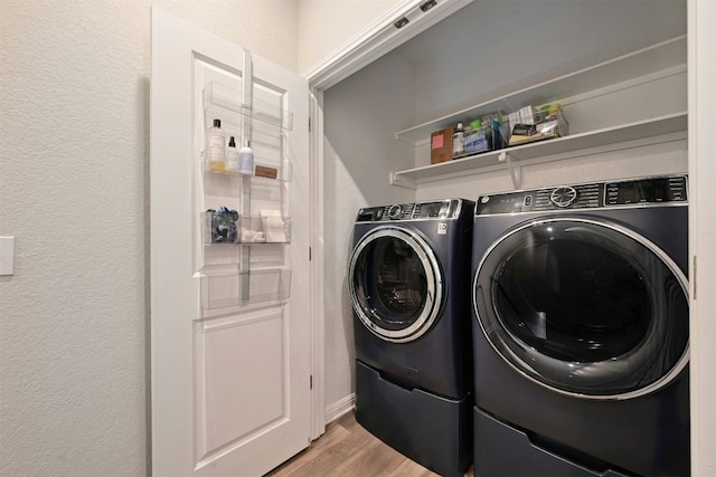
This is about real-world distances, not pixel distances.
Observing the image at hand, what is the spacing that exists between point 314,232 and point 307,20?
1188 millimetres

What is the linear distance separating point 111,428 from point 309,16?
212 centimetres

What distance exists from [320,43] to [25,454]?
6.72ft

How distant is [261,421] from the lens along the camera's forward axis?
4.48 ft

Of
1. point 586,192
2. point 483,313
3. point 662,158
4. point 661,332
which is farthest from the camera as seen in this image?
point 662,158

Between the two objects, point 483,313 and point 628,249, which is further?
point 483,313

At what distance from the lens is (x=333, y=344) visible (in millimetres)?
1818

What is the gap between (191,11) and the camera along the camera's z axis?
4.16 ft

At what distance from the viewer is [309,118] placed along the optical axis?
158cm

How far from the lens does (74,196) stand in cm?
101

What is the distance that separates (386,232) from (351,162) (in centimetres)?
65

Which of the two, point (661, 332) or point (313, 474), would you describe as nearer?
point (661, 332)

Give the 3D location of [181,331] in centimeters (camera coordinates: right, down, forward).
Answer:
(-71, 37, 113)

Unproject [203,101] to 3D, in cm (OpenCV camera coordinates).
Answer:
(-65, -58, 119)

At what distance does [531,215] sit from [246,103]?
1.32m

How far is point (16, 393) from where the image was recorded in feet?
3.00

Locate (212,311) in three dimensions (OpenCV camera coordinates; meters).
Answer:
(-0.63, 0.31, 1.21)

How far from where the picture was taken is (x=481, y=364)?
49.0 inches

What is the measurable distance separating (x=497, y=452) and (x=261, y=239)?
1.40 m

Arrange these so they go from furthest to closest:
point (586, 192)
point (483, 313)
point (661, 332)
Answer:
point (483, 313) → point (586, 192) → point (661, 332)

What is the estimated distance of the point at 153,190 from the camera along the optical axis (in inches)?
42.1

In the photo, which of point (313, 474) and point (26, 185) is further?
point (313, 474)

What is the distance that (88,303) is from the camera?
1.03 meters
